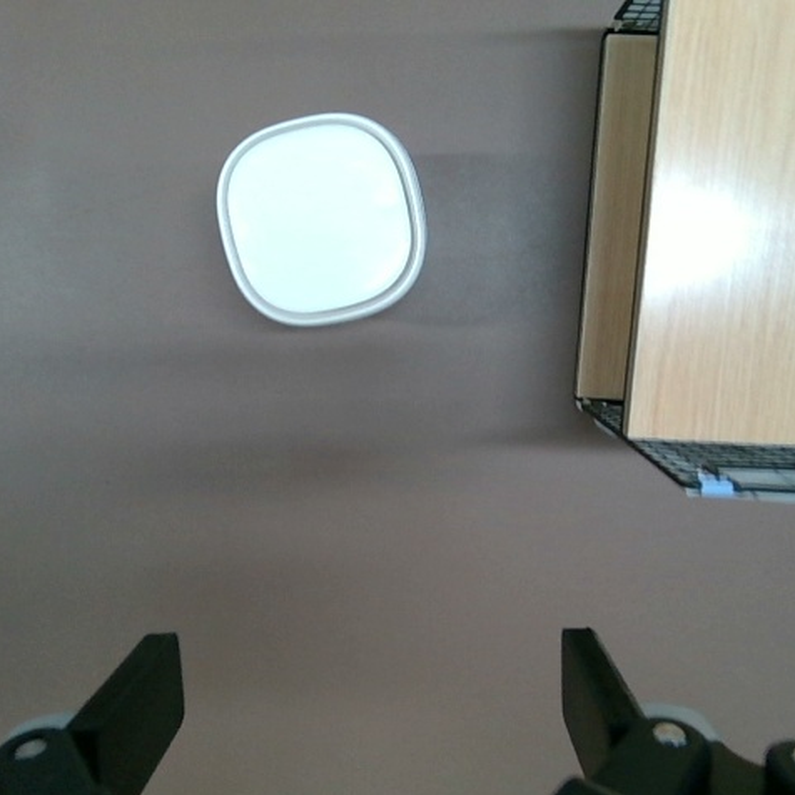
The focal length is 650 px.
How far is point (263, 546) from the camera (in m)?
0.594
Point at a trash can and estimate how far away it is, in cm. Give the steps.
Pixel: (321, 217)
Opposite edges: (300, 119), (344, 321)
Apparent size = √((344 - 300)² + (321 - 119)²) = 207 px
Real size ≈ 13.0 cm
Distance from the camera = focal length × real size / apparent size = 650 × 13.0 / 207 = 40.8 cm
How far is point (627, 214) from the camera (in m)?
0.520
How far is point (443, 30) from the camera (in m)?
0.516
